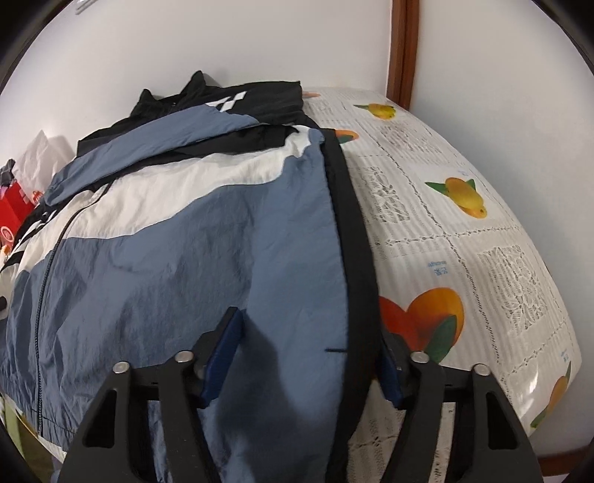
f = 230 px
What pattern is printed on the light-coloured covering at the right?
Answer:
It has orange and yellow fruits with green leaves, among grey printed lines and markings.
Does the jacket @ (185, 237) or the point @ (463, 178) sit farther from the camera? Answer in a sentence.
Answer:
It's the point @ (463, 178).
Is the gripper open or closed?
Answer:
Open
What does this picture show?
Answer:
A blue, white and black jacket lies spread out on a covered surface beside pale walls, with a gripper's black fingers in the foreground.
